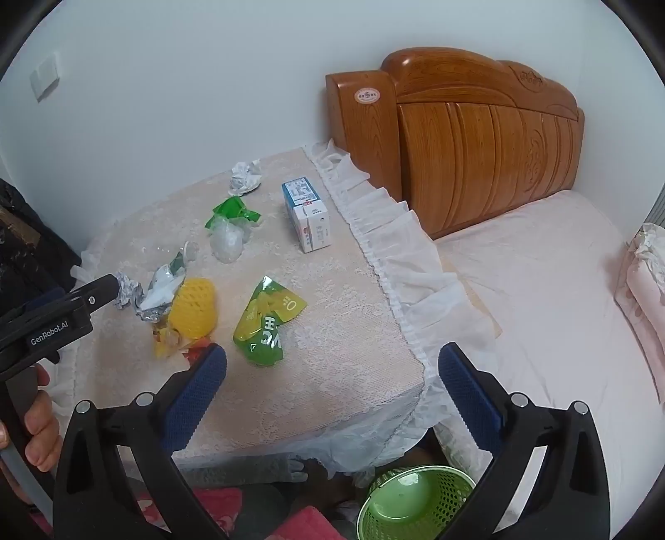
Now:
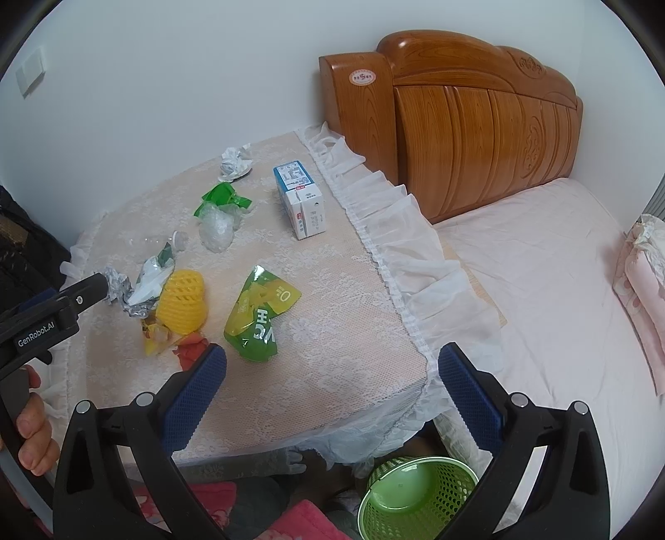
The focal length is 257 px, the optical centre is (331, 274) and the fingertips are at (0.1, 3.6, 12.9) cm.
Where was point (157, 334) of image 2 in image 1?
[168, 338]
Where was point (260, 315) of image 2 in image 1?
[267, 323]
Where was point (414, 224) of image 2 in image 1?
[414, 239]
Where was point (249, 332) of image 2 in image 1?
[256, 338]
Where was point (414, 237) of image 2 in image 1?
[414, 251]
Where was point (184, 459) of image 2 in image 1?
[188, 458]
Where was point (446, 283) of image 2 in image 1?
[444, 295]
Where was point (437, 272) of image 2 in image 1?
[435, 284]
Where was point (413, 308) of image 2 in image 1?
[412, 318]
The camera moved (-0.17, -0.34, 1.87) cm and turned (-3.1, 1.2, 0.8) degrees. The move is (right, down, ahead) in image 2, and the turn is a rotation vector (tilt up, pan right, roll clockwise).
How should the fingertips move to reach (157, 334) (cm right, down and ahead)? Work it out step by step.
Match in image 1: (168, 338)
Lens distortion: too large to triangulate
Estimated depth ≈ 23.9 cm
Right of the camera ≈ -19.8 cm
Down from the camera ≈ 6.9 cm
From the fingertips = (right, down, depth) - fingertips = (-19.8, 6.9, 23.9) - (0.1, 3.6, 12.9) = (-19.9, 3.3, 11.0) cm
Between the fingers? no
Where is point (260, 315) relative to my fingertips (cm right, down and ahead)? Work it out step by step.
Match in image 1: (267, 323)
Lens distortion: small
With the camera's turn undone = (267, 323) rotated by (3.1, -1.2, -0.8) degrees = (262, 310)
Parallax in y = 310 - 315 = -5 px, too small to triangulate
Estimated depth ≈ 25.3 cm
Right of the camera ≈ -7.2 cm
Down from the camera ≈ 4.3 cm
From the fingertips = (right, down, depth) - fingertips = (-7.2, 4.3, 25.3) - (0.1, 3.6, 12.9) = (-7.3, 0.7, 12.4) cm
Between the fingers? no
